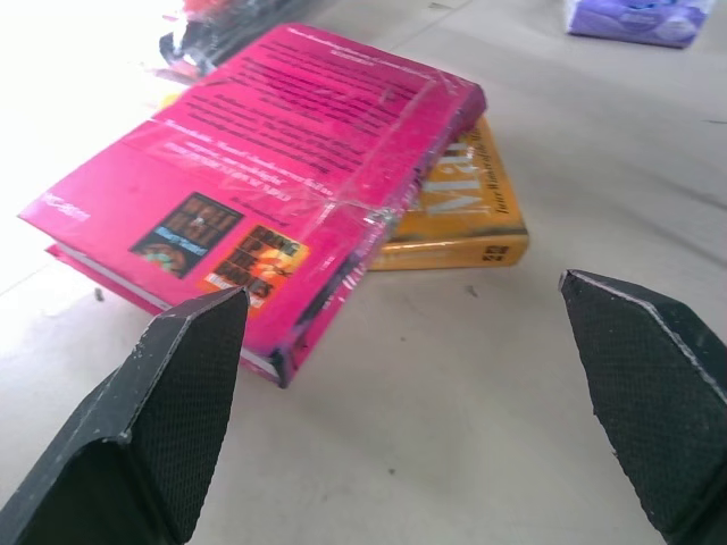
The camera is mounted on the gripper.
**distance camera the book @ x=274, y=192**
0.179 m

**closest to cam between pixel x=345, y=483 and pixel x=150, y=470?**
Pixel x=150, y=470

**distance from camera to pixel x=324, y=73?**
0.230 m

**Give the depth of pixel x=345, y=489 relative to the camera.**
0.169 m

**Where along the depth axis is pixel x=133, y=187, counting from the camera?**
0.178 m

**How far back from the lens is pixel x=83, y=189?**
0.177 m

